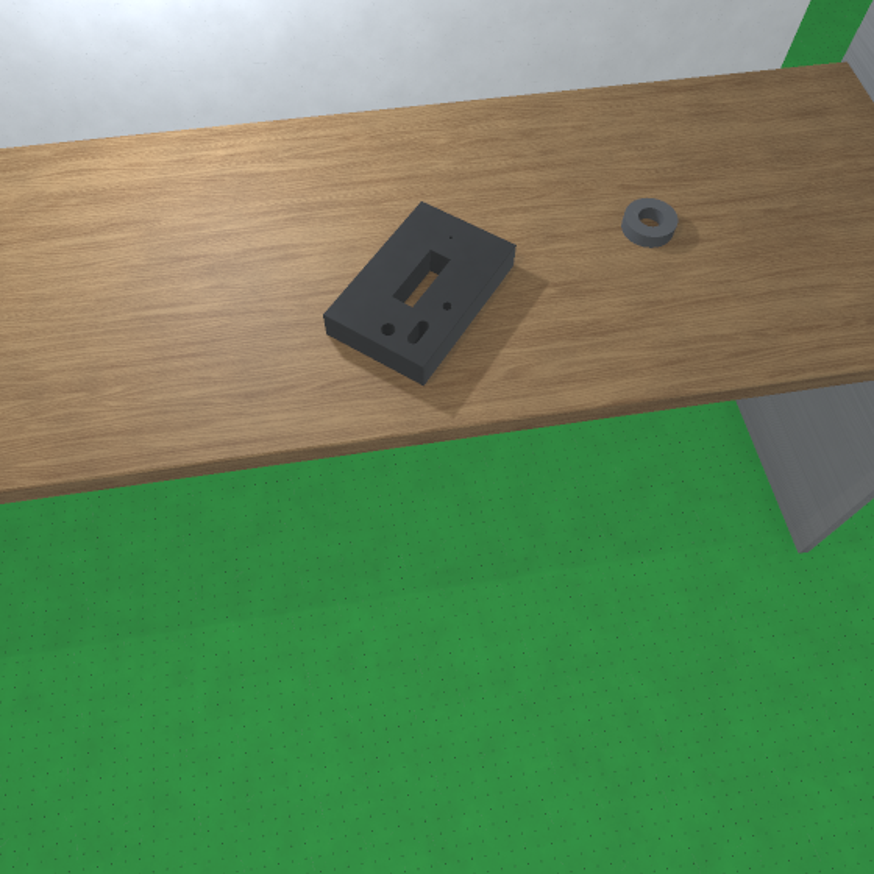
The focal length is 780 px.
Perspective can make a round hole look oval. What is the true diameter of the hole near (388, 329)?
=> 1.7 cm
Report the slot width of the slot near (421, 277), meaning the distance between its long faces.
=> 2.8 cm
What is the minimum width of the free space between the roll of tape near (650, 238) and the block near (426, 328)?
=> 15.1 cm
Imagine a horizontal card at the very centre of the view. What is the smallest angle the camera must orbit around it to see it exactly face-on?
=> 29°
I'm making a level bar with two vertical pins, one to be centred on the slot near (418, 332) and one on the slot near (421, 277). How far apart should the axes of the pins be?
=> 7.7 cm
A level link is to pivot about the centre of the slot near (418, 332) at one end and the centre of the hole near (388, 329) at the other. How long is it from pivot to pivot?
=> 3.3 cm
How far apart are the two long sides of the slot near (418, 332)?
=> 1.4 cm
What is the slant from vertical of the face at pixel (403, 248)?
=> 90°
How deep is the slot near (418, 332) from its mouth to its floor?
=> 2.7 cm
